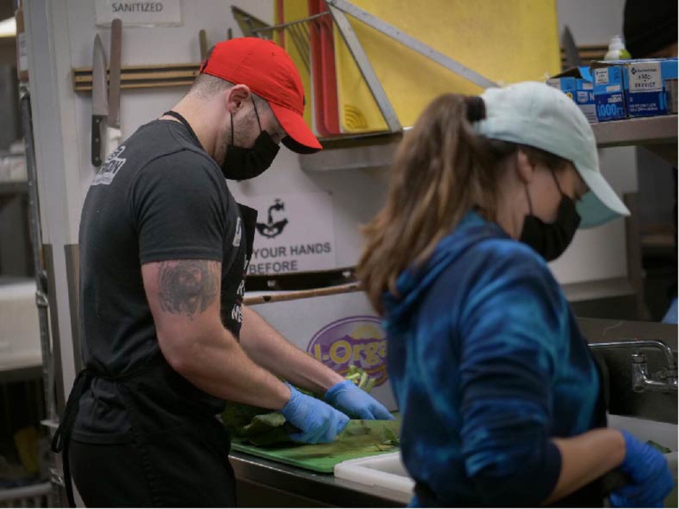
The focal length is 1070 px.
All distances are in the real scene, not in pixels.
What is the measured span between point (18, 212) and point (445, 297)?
4834mm

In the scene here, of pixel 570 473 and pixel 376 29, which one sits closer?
pixel 570 473

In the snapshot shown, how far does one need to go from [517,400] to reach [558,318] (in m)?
0.13

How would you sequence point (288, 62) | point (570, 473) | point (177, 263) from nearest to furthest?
point (570, 473), point (177, 263), point (288, 62)

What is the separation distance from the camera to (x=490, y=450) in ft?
4.01

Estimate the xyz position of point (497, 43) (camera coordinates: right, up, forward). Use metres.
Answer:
(0.43, 0.57, 2.88)

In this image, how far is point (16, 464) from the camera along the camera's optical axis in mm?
4250

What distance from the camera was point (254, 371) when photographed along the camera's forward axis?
2.18 metres

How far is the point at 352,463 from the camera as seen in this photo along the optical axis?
2.23 meters

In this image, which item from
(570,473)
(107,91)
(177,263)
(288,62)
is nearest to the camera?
(570,473)

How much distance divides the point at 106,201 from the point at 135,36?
41.2 inches

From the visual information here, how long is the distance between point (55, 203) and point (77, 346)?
1.34ft

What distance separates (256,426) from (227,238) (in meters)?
0.60

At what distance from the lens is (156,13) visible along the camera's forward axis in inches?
117

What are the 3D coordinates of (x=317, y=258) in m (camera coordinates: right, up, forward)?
(-0.07, -0.01, 3.19)

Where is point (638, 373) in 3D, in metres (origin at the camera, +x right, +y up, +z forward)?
(0.64, -0.25, 2.28)

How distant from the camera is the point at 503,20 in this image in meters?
2.89

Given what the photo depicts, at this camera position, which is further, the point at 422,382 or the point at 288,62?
the point at 288,62

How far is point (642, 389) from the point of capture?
2.27 m

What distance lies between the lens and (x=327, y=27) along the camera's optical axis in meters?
2.81

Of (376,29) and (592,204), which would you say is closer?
(592,204)

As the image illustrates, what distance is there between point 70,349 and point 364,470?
1.21 meters

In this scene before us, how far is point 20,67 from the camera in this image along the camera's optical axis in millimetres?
3225
